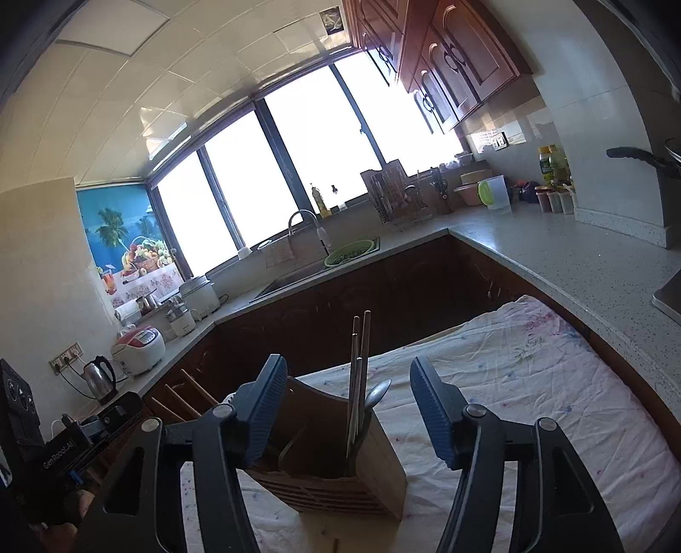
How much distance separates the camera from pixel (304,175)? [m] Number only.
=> 1.84
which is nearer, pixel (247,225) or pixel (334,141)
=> pixel (334,141)
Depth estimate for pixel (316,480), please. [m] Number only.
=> 0.19
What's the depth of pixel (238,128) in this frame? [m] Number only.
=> 1.76
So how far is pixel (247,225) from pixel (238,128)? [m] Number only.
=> 0.87
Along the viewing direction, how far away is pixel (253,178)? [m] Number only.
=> 1.90
